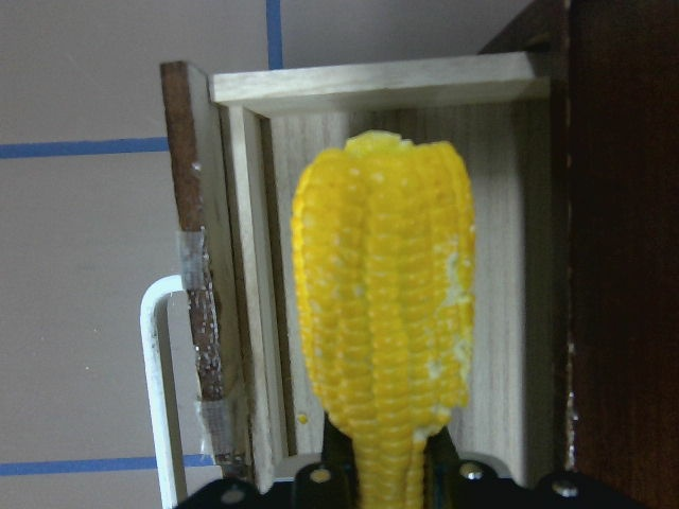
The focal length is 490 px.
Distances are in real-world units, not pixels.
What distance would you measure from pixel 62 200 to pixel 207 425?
25.1 cm

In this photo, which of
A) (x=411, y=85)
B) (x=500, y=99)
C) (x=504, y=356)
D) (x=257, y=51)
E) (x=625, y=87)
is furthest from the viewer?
(x=257, y=51)

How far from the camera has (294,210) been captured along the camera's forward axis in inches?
4.87

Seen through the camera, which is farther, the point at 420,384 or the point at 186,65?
the point at 186,65

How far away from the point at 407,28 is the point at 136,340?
29.6cm

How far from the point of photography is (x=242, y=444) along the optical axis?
7.47 inches

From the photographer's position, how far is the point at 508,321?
241mm

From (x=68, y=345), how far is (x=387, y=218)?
0.34 m

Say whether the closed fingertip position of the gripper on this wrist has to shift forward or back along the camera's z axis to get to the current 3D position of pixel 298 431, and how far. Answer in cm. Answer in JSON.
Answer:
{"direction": "forward", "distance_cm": 8.7}

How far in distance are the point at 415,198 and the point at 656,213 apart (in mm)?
87

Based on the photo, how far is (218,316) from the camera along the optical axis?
17.2 cm

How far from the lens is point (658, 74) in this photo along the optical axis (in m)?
0.14

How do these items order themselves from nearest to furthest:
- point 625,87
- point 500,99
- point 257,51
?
1. point 625,87
2. point 500,99
3. point 257,51

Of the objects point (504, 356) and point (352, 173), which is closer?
point (352, 173)

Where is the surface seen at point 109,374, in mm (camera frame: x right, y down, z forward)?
(-173, 88, 366)

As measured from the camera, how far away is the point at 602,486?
104 mm

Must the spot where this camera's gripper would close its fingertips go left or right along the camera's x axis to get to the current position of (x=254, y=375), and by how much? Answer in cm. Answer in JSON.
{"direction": "left", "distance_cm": 4.9}

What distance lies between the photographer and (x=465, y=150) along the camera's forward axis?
231mm

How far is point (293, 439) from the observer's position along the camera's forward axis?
24.7cm

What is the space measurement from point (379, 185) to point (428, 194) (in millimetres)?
12

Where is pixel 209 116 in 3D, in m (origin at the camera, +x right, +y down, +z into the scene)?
(-0.048, -0.051, 0.177)

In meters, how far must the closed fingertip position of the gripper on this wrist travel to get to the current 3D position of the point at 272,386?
0.07

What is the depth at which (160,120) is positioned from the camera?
343mm

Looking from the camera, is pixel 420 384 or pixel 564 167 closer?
pixel 420 384

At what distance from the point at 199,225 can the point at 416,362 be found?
3.49 inches

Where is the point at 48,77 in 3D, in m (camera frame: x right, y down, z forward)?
(-0.202, -0.123, 0.338)

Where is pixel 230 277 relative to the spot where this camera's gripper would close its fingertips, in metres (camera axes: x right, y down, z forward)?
(-0.055, -0.049, 0.030)
